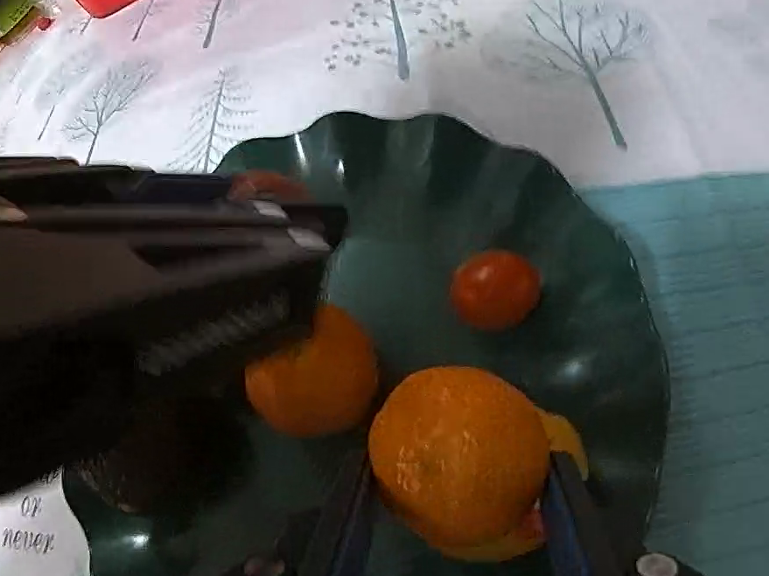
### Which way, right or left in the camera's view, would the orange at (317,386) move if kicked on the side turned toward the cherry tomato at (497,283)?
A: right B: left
B

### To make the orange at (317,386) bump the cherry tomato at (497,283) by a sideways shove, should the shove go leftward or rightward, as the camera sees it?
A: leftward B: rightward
B

